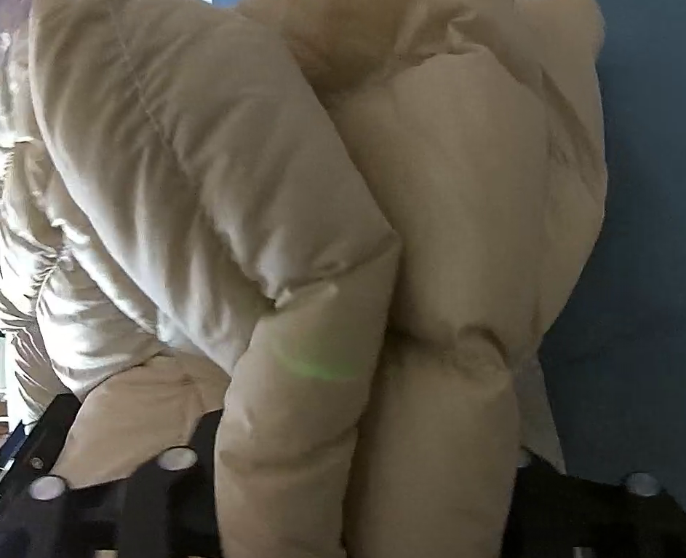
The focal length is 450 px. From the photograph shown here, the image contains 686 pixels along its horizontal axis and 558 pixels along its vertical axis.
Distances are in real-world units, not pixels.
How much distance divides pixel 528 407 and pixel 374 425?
7.5 centimetres

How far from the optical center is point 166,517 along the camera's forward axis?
0.206 ft

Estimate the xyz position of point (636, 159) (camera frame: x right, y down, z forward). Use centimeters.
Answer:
(9.0, -3.6, 11.3)

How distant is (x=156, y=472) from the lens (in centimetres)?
7.4

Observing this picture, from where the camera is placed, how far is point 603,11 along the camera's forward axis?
0.118 meters

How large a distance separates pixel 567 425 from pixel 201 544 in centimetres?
10.7

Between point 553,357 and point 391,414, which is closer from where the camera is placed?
point 391,414

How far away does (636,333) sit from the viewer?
0.110 metres

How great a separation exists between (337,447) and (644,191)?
0.373 feet

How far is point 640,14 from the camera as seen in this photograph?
0.359 ft

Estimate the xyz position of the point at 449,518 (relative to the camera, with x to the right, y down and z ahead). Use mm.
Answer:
(17, 38, 62)

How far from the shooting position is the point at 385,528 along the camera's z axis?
0.065 metres

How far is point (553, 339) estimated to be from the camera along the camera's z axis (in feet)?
0.413

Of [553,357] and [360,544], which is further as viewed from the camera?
[553,357]

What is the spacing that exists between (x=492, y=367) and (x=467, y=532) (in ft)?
0.090

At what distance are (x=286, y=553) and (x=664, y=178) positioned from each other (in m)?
0.136

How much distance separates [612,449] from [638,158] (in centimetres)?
8.8

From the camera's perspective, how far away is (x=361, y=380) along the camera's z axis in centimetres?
6.7

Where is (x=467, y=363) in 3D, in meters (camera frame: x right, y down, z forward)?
(0.019, 0.013, 0.066)

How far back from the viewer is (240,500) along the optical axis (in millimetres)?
63

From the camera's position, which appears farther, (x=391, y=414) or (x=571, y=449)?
(x=571, y=449)
